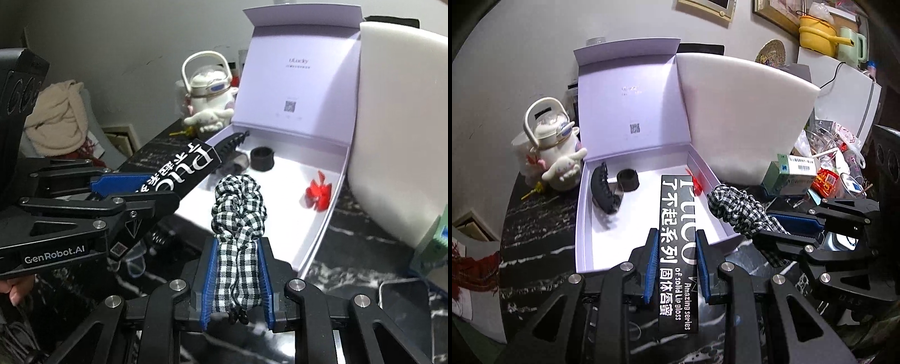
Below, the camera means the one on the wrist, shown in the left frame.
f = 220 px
The black-and-white checked scrunchie at [239, 205] is less than 21 centimeters from camera, true? Answer: Yes.
what is distance of the small red bow clip at [317, 194] to the camera
I need it in centimeters. Answer: Approx. 27.0 centimeters.
how about the phone at [403, 301], is it farther than 10 centimeters from the camera Answer: Yes.
Identify the one closer to the camera: the point at [221, 17] or the point at [253, 123]. Answer: The point at [253, 123].
How far does the point at [288, 318] lie from the point of view of this shot (centimeters)? Answer: Approx. 6.3 centimeters.
How far would I have to move to get from the small red bow clip at [317, 194] to the phone at [403, 301] in a straight line (centimeters)? Answer: Approx. 18.0 centimeters.
